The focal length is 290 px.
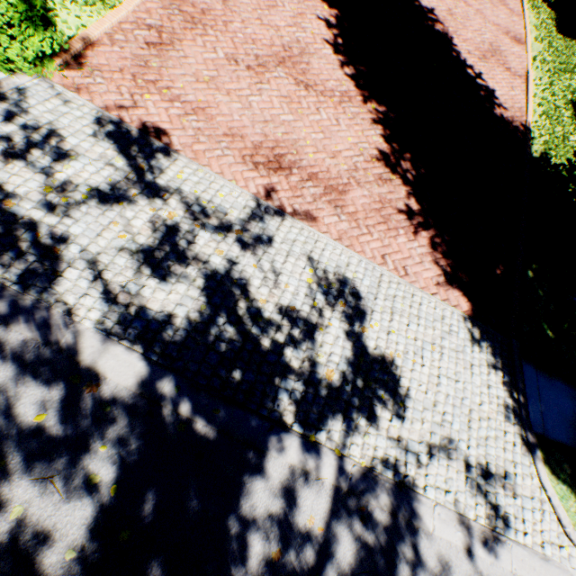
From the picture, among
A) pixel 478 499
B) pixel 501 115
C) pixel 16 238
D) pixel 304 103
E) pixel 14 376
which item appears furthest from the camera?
pixel 501 115

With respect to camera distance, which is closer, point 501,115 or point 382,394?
point 382,394

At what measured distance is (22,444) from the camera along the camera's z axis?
9.70 ft

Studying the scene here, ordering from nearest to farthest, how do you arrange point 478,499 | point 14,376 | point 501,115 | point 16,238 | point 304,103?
point 14,376 < point 16,238 < point 478,499 < point 304,103 < point 501,115

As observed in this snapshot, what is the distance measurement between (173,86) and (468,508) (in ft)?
28.4

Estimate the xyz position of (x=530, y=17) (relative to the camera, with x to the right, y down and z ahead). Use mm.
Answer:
(10501, -11709, 12469)

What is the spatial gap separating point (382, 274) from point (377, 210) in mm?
1442

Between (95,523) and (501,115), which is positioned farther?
(501,115)

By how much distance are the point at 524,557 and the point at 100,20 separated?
11.4 m

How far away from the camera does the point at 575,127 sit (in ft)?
31.3

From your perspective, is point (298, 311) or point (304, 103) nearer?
point (298, 311)

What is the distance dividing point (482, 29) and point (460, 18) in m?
0.96

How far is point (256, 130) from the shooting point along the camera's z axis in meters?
5.77

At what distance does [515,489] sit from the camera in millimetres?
4500

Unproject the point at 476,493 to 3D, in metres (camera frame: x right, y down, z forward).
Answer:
(2.80, 3.05, 4.27)

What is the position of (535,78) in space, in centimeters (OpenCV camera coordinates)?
(862, -730, 1005)

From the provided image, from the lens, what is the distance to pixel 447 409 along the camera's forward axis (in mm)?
4680

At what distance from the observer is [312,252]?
5.14m

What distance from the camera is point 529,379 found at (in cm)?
548

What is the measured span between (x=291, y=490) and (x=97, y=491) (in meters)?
2.13

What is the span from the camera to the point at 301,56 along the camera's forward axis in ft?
22.4

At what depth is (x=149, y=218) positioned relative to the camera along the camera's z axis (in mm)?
4363

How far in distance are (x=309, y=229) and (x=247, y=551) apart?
462cm
